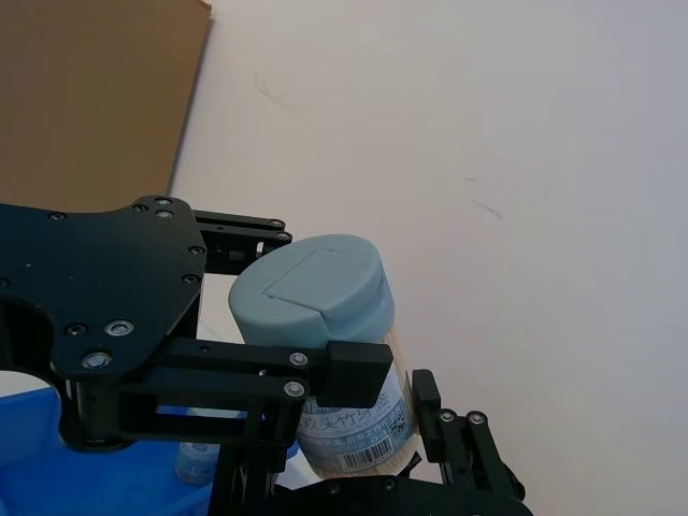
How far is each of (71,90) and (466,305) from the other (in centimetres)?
61.3

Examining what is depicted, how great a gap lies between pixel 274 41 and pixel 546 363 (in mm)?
562

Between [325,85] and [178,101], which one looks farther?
[178,101]

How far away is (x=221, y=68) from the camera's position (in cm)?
69.7

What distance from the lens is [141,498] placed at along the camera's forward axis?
0.389 metres

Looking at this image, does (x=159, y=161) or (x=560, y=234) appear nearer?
(x=560, y=234)

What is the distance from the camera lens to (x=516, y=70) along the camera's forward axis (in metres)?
0.420

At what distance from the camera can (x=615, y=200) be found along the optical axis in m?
0.368

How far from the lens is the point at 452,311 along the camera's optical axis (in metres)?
0.458

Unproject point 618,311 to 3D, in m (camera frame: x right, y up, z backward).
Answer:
(0.241, -0.046, -0.365)

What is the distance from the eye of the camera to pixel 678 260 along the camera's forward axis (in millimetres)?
341

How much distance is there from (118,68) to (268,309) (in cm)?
66.8

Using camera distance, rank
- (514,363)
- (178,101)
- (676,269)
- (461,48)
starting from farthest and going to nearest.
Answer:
(178,101), (461,48), (514,363), (676,269)

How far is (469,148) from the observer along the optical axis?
1.472 ft

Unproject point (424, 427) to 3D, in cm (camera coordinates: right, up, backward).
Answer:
(2.8, -5.7, -14.2)

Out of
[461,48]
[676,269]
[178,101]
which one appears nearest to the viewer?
[676,269]

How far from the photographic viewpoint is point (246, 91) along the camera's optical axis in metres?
0.660

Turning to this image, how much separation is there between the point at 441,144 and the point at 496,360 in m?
0.238

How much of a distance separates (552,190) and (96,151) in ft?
2.116

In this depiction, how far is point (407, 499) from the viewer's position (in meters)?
0.108

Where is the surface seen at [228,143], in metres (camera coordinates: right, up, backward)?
(-0.184, 0.187, -0.687)

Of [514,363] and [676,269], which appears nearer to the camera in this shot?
[676,269]

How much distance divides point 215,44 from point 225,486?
0.747 meters
